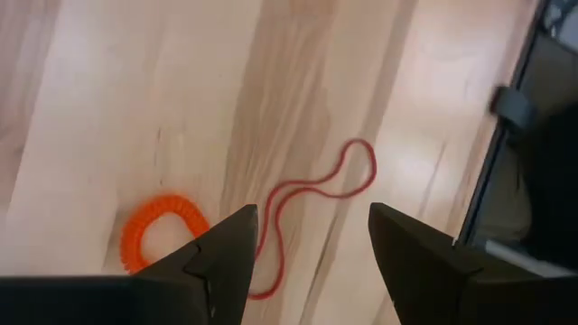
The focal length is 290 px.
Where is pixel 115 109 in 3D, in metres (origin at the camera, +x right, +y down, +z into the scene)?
(-0.088, -0.028, 0.146)

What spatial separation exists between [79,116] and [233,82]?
0.078 m

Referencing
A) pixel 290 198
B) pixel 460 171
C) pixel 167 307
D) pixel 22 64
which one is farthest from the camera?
pixel 460 171

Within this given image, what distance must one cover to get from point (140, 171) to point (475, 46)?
0.869ft

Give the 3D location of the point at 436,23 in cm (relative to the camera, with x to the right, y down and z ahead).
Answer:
(10.9, -10.7, 21.7)

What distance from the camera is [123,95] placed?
146mm

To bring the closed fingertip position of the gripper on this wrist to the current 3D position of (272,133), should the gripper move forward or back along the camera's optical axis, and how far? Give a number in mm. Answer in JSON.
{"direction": "forward", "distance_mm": 71}

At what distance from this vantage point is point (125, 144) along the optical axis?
0.491 feet

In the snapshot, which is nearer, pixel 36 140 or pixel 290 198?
pixel 36 140

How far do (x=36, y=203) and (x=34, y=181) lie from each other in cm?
1.1

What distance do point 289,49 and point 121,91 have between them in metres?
0.095

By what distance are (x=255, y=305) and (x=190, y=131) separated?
0.122 metres

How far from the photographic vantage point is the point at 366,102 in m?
0.204

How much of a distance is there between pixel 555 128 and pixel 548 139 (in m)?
0.014

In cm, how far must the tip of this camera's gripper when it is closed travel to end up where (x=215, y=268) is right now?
5.5

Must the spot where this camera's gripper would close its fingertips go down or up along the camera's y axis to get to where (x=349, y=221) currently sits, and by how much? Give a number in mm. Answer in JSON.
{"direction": "down", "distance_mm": 22}

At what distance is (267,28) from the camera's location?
0.553 ft

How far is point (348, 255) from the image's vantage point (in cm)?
22.0

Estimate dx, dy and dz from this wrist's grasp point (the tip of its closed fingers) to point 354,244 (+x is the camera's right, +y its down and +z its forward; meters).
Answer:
(0.038, 0.041, 0.111)

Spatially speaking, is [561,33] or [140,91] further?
[561,33]

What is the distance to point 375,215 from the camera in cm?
10.0

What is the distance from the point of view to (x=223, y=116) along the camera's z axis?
6.58 inches

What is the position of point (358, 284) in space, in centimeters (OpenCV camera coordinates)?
(5.4, 9.4, 23.0)

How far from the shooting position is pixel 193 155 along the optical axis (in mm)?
164

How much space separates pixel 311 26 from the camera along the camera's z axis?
17.9cm

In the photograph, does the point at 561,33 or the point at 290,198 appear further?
the point at 561,33

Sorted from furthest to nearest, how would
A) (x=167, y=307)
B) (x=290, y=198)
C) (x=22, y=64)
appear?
(x=290, y=198)
(x=22, y=64)
(x=167, y=307)
